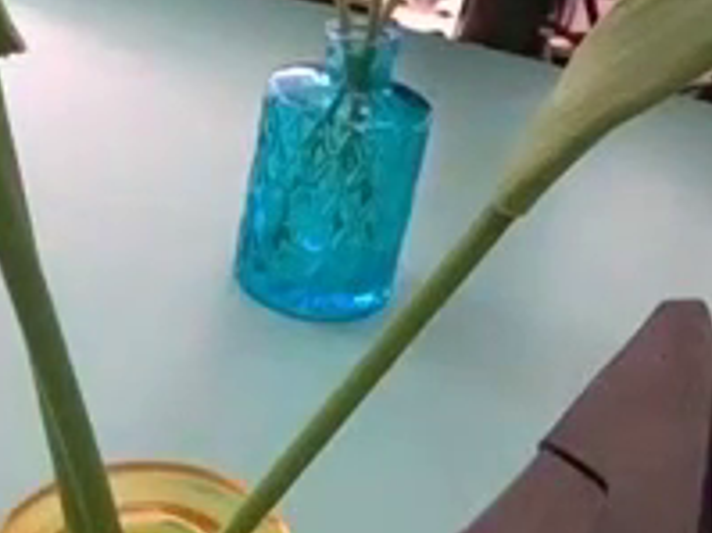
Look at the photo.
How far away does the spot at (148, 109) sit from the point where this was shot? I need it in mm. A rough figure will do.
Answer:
about 609 mm
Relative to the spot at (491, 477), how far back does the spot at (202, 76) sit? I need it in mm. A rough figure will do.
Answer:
about 258 mm
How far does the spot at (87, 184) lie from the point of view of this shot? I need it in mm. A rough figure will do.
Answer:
about 529 mm
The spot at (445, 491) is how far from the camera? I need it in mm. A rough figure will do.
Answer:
about 389 mm
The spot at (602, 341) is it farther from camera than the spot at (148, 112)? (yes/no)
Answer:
no
